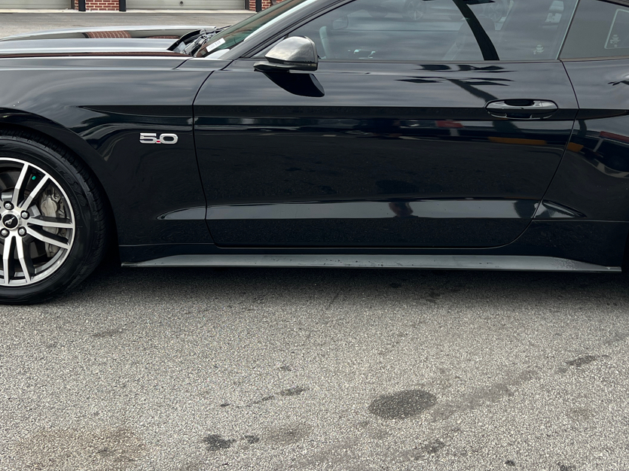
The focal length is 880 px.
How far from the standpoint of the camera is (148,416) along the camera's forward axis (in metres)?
2.94

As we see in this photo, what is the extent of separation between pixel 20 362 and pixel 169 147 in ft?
3.20

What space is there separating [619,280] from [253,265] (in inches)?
69.8

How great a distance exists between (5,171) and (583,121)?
2391 mm

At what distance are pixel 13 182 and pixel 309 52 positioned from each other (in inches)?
54.2

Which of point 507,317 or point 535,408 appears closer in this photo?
point 535,408

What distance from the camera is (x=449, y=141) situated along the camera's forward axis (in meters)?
3.49

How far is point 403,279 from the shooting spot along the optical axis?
417 centimetres

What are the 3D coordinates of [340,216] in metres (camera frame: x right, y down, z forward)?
(0.11, -0.08, 3.62)

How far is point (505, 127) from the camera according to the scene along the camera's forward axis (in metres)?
3.46

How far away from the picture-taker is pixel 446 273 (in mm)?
4247

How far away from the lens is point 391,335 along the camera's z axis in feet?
11.6

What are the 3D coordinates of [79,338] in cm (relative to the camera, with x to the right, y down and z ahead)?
(-90, 39, 355)

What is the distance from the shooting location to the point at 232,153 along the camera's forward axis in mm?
3592

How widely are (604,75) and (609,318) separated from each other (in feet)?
3.36

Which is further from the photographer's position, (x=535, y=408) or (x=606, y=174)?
(x=606, y=174)

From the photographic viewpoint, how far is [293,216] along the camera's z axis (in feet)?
11.9

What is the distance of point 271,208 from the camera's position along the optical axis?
11.9 ft

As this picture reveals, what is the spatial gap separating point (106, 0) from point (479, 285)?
69.4 ft

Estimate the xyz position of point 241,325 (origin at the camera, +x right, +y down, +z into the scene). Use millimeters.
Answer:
(-290, 360, 3639)
